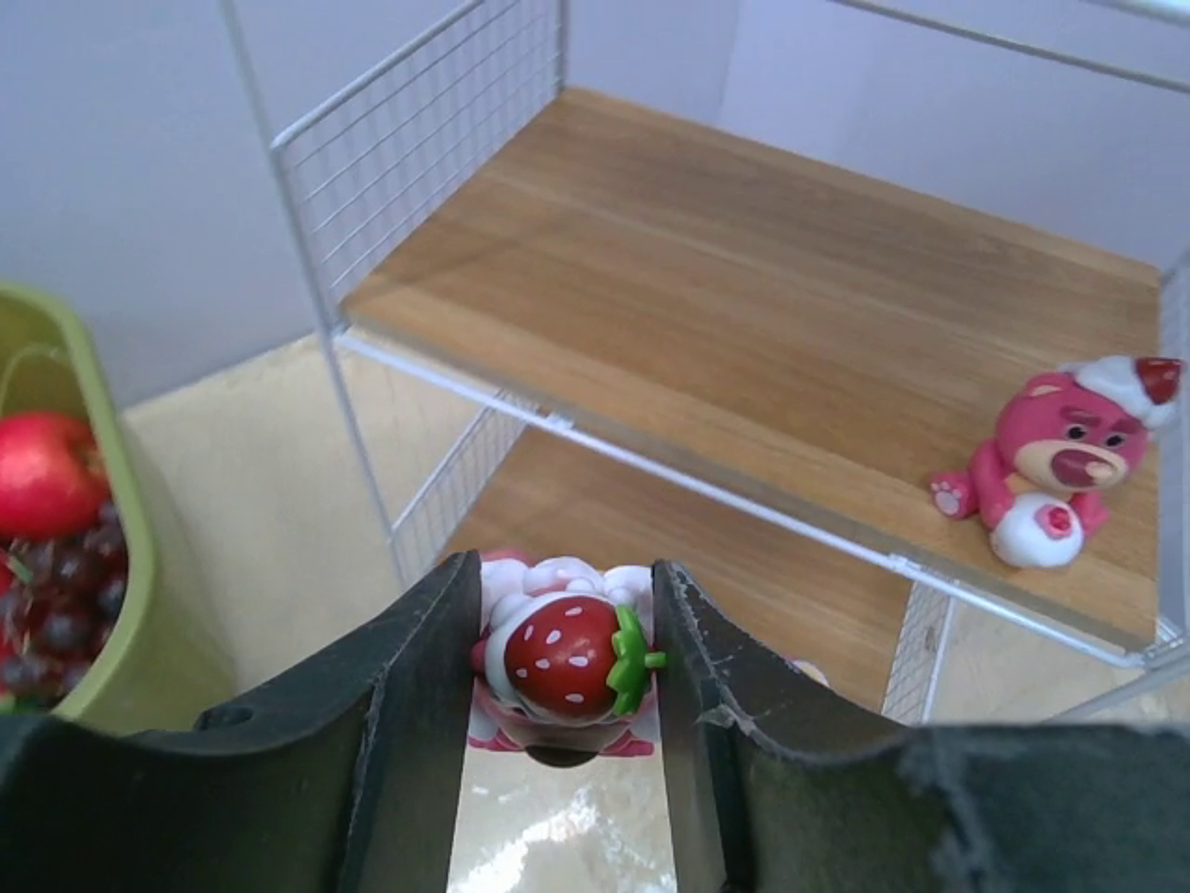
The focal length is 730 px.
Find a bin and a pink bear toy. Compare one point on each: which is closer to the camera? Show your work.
Bin: pixel (162, 668), depth: about 31.3 cm
Pink bear toy: pixel (1071, 436), depth: about 19.0 cm
Comparison: 19.0 < 31.3
Answer: pink bear toy
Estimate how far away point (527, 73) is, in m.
0.334
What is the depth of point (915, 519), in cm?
22.7
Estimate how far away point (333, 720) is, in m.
0.069
